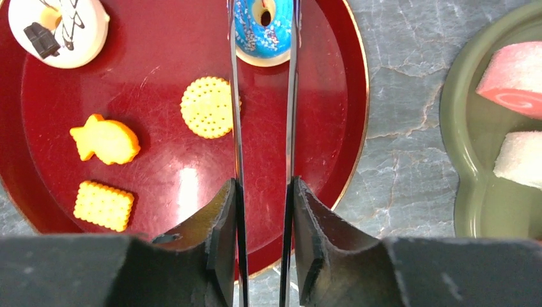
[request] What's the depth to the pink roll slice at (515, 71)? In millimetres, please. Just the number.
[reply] 186
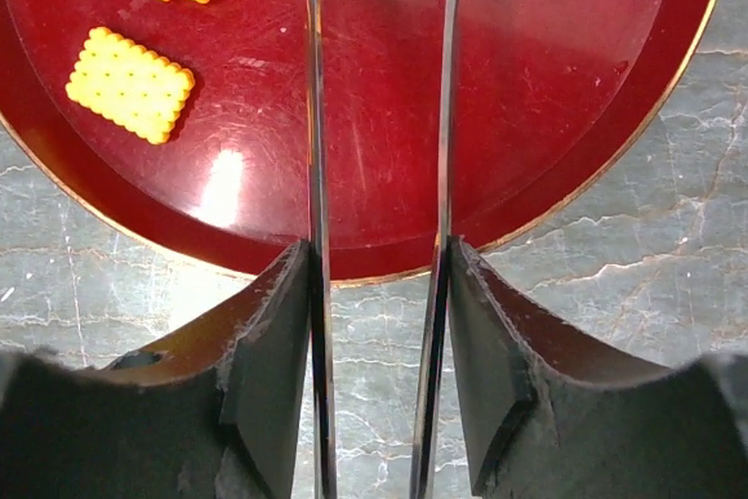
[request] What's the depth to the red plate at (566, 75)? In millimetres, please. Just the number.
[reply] 223
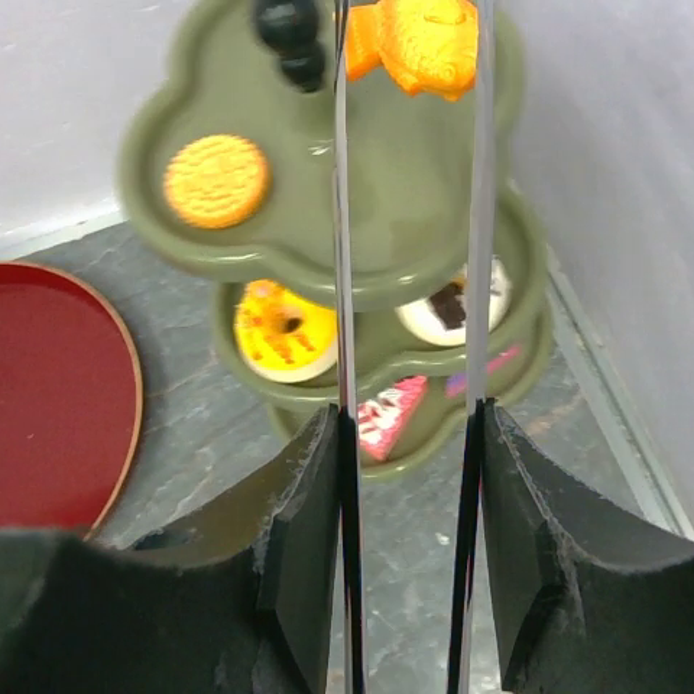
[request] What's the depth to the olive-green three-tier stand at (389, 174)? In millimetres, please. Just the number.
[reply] 290
